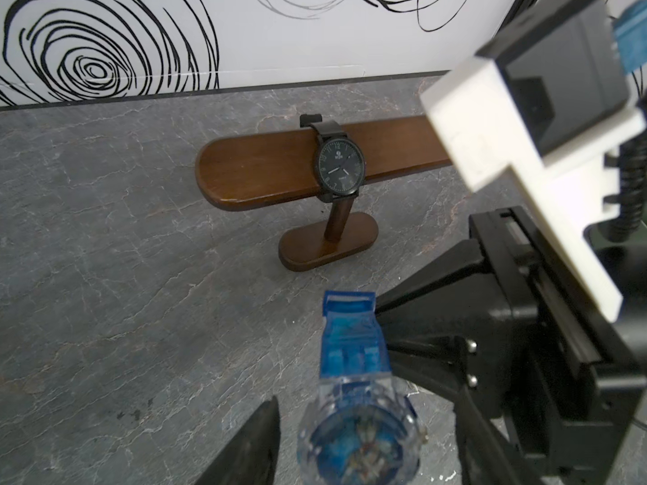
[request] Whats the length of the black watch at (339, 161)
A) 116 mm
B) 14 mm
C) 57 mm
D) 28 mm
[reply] C) 57 mm
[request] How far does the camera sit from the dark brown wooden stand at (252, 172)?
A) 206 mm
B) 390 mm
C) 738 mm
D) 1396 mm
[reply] A) 206 mm
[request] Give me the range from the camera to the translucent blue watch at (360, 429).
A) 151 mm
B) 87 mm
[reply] B) 87 mm
